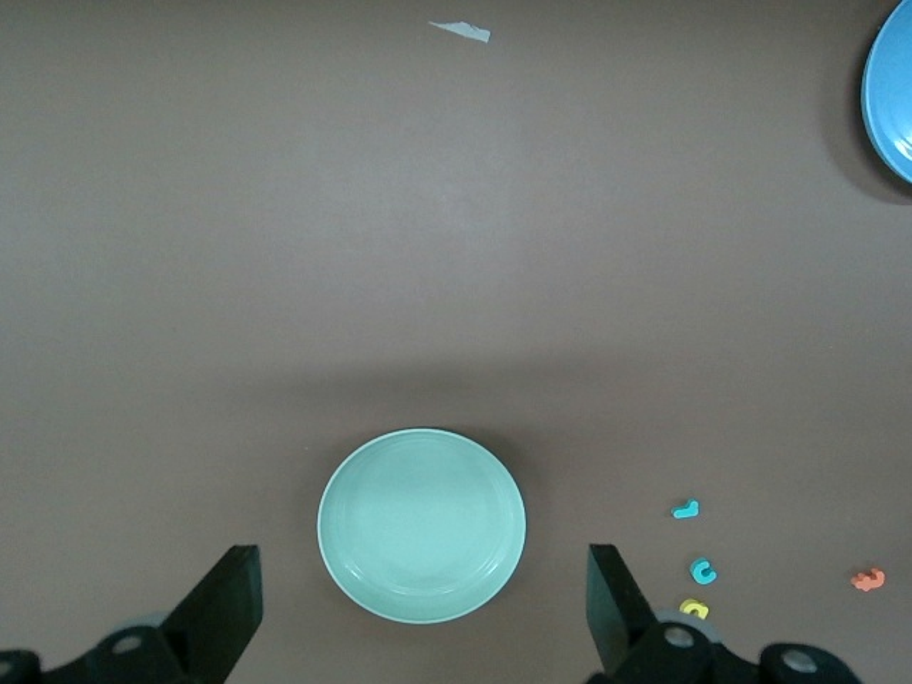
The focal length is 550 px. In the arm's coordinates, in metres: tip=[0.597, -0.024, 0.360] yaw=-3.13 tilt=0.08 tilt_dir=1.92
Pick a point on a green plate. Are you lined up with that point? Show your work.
Green plate: pixel (422, 513)
Where the gripper would land: (439, 350)
Error right in the image ≈ -0.021 m
Error up in the image ≈ -0.162 m
Image right, in the arm's axes = (cos(yaw), sin(yaw)) = (cos(-3.13), sin(-3.13)) = (-1.000, -0.012)
Image up, in the arm's axes = (-sin(yaw), cos(yaw)) = (0.012, -1.000)
Move = error right × image right + error up × image up = -0.021 × (-1.000, -0.012) + (-0.162) × (0.012, -1.000) = (0.019, 0.162) m
Goal = tip + move = (0.597, -0.024) + (0.019, 0.162) = (0.616, 0.138) m
Distance to move = √(0.019² + 0.162²) = 0.163 m
Lined up (within 0.02 m)? 0.163 ≥ 0.02, so no
